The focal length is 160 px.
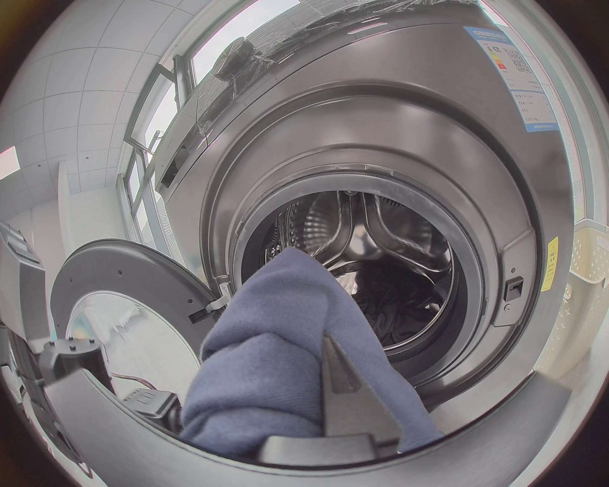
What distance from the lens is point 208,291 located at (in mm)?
249

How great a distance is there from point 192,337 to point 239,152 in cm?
28.1

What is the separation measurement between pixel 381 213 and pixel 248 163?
0.337m

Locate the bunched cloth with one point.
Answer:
(279, 355)

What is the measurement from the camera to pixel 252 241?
211mm

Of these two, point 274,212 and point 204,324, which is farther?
point 204,324

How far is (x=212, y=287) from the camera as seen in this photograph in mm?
266

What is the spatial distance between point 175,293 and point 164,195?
206 mm

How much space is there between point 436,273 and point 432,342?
0.243 meters

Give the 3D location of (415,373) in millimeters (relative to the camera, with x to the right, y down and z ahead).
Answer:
(153, 181, 164)

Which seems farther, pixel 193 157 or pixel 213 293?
pixel 213 293

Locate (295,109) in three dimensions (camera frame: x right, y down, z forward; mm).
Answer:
(-9, -125, 127)

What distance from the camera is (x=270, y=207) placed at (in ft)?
0.570

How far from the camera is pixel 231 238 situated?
0.221 meters

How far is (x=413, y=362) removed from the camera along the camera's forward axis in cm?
18.2

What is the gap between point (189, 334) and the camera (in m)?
0.209

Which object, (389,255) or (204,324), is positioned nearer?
(204,324)

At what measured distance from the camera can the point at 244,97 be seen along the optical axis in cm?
13.6
